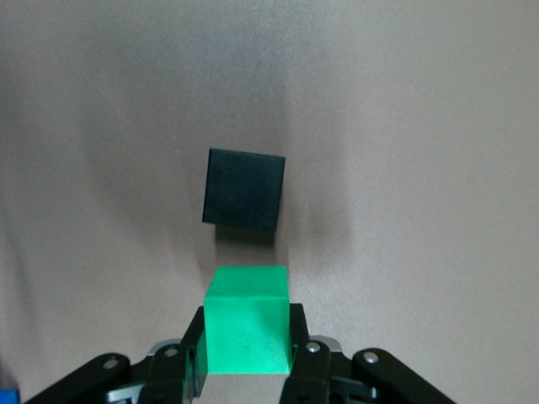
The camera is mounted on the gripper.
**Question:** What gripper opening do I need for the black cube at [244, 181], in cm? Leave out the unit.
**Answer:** 3.4

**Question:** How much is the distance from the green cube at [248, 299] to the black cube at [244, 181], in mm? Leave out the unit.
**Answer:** 51

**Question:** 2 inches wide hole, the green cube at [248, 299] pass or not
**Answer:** Yes.

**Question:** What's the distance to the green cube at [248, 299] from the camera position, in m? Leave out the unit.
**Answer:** 0.133

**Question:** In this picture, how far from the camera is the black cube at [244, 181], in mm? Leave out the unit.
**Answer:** 147

